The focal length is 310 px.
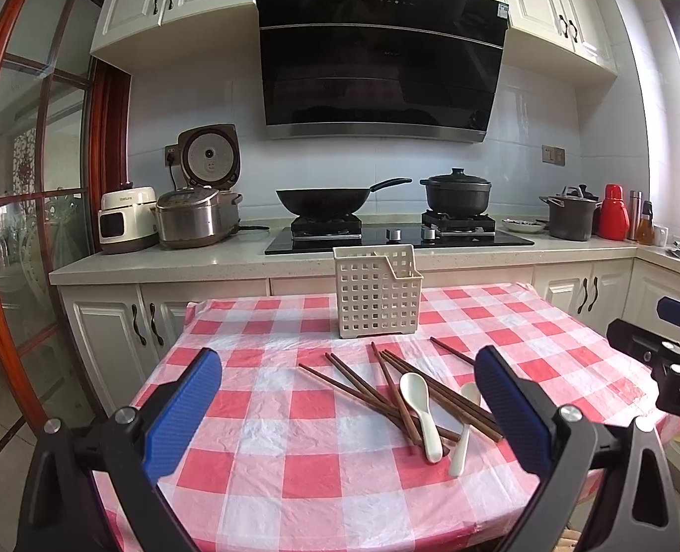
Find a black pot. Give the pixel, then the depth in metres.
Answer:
(457,194), 0.900 metres

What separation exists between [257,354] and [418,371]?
0.259 metres

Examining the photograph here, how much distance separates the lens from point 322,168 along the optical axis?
1.209 metres

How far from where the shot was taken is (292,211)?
3.071ft

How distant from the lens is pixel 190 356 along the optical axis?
0.468m

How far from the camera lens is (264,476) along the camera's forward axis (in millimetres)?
253

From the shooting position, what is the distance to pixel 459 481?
9.11 inches

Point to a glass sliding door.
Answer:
(27, 186)

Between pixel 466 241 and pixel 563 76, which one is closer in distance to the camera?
pixel 466 241

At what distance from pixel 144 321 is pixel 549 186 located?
183.5 cm

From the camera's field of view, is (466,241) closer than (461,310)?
No

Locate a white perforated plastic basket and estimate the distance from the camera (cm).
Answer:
(377, 298), 51.1 cm

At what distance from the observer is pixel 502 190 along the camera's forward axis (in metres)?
1.283

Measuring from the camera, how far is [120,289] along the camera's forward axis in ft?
2.333

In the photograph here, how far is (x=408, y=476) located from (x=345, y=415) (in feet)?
0.385

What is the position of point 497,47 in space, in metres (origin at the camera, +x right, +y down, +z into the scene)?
(0.593, -0.863, 0.806)

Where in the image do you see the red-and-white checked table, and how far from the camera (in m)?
[300,484], 0.246 m

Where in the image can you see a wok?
(320, 201)

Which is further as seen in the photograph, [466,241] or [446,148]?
[446,148]

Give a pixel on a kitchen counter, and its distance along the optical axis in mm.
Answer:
(201, 261), 731 mm

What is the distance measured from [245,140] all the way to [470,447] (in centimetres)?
127.5

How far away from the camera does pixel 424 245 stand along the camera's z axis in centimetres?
79.2

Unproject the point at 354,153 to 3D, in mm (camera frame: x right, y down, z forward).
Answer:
(58, -505, 1199)
